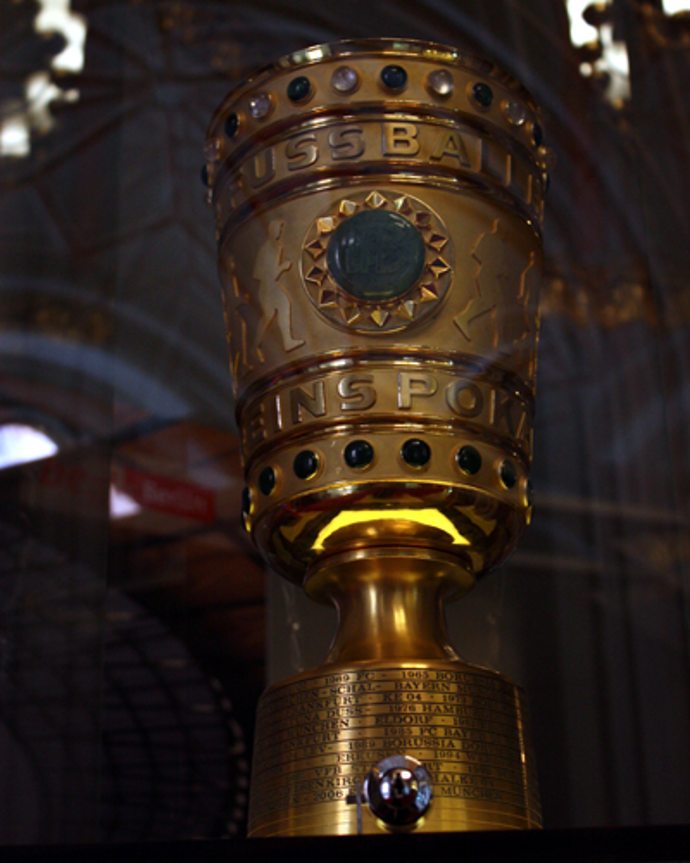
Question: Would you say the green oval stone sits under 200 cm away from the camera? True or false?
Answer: true

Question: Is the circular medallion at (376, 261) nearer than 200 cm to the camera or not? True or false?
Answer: true

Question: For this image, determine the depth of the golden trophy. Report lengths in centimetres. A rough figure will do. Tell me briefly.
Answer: 114 cm or so.

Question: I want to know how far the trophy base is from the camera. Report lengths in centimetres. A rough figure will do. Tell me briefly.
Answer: About 108 cm.

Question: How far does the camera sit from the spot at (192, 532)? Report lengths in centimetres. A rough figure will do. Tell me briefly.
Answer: I'd say 143 cm.

